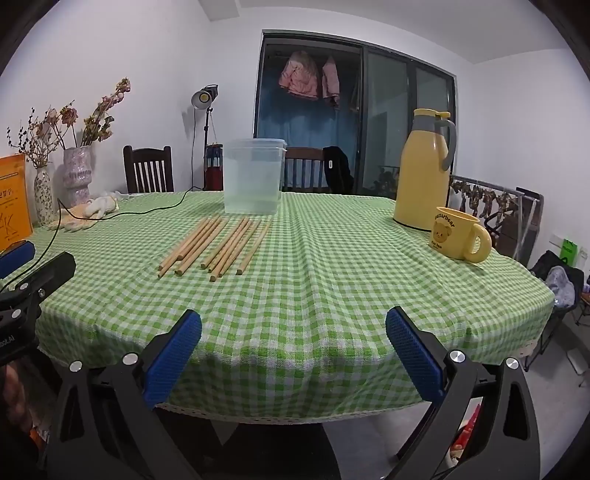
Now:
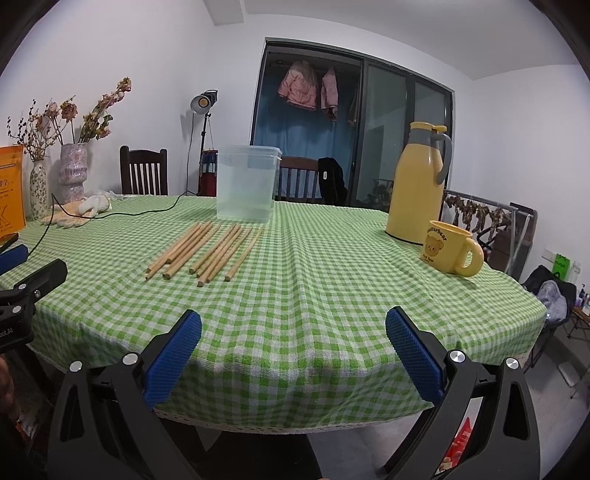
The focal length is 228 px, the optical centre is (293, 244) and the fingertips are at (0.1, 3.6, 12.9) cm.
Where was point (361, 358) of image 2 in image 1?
[375, 346]
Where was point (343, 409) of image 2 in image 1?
[358, 397]
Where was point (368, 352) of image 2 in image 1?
[381, 339]
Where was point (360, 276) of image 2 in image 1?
[370, 265]
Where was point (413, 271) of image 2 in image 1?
[423, 258]
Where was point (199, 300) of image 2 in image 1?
[212, 295]
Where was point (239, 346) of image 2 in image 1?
[255, 339]
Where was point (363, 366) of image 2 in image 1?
[376, 353]
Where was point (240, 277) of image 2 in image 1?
[251, 270]
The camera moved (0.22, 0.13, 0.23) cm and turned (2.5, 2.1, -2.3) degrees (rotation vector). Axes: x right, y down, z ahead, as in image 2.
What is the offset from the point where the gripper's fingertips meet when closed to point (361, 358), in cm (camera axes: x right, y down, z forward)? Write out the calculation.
Same point in image 1: (375, 346)
Lens distortion: too large to triangulate
Depth by eye ≈ 15.0 cm
Right of the camera ≈ 5.1 cm
Down from the camera ≈ 8.6 cm
From the fingertips = (right, down, depth) - fingertips = (5.1, 8.6, 15.0) - (0.1, 3.6, 12.9) = (5.0, 5.0, 2.1) cm
Between the fingers? no
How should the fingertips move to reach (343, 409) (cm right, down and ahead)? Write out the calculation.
Same point in image 1: (358, 397)
Lens distortion: too large to triangulate
Depth by eye ≈ 15.1 cm
Right of the camera ≈ 4.2 cm
Down from the camera ≈ 13.9 cm
From the fingertips = (right, down, depth) - fingertips = (4.2, 13.9, 15.1) - (0.1, 3.6, 12.9) = (4.1, 10.3, 2.2) cm
Between the fingers? no
